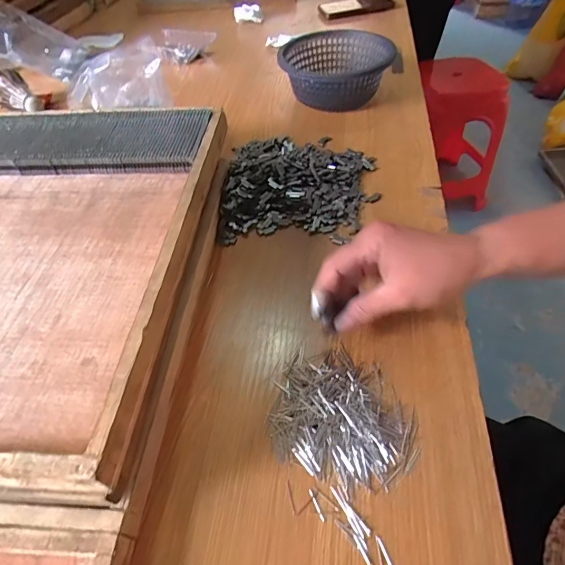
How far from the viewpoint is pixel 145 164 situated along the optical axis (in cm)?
40.8

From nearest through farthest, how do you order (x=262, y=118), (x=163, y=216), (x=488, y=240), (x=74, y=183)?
(x=488, y=240)
(x=163, y=216)
(x=74, y=183)
(x=262, y=118)

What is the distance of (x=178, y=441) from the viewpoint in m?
0.291

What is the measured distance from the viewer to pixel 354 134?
1.866 feet

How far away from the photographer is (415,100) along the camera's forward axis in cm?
60.6

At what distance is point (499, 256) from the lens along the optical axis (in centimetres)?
28.3

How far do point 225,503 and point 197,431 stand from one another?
0.182 ft

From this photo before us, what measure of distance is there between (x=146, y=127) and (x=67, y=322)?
0.820 feet

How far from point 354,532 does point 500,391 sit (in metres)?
1.006

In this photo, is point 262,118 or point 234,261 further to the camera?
point 262,118

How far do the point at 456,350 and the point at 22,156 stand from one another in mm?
468

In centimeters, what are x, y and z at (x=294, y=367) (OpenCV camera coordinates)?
(1.0, 7.0, 32.4)

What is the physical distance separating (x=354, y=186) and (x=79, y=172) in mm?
304

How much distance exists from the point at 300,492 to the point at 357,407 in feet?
0.234

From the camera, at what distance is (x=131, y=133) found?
431mm

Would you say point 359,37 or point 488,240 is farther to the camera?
point 359,37

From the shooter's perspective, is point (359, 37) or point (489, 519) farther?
point (359, 37)

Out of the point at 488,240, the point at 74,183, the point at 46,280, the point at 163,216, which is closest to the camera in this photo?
the point at 488,240

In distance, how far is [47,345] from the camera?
0.906 feet

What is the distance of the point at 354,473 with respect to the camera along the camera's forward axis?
0.271 m

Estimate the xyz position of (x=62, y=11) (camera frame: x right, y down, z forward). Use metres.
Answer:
(-0.566, -0.699, 1.018)

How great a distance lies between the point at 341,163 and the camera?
495 millimetres

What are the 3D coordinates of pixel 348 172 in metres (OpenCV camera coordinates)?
(0.080, -0.134, 0.480)
